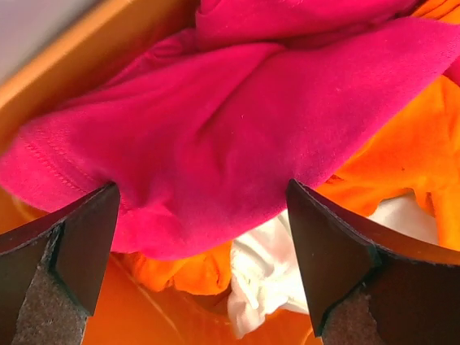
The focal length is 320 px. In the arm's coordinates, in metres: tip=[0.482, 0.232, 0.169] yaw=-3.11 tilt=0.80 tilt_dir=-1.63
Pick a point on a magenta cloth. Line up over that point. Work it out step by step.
Magenta cloth: pixel (202, 131)
Where the gripper would land: (200, 190)
Offset right in the picture ≈ 0.001 m
Offset up in the picture ≈ 0.028 m
Picture right, in the arm's axes = (cos(yaw), sin(yaw)) = (cos(-3.11), sin(-3.11)) = (-1.000, -0.032)
Picture up, in the arm's axes = (-sin(yaw), cos(yaw)) = (0.032, -1.000)
Move = offset right · picture right + offset up · picture up = 0.001 · (-1.000, -0.032) + 0.028 · (0.032, -1.000) = (0.000, -0.028) m
Target = tip + move = (0.482, 0.232) + (0.000, -0.028) = (0.482, 0.204) m
Length of the move = √(0.000² + (-0.028)²) = 0.028 m
Lined up before the move (within 0.02 m)? 0.028 ≥ 0.02, so no
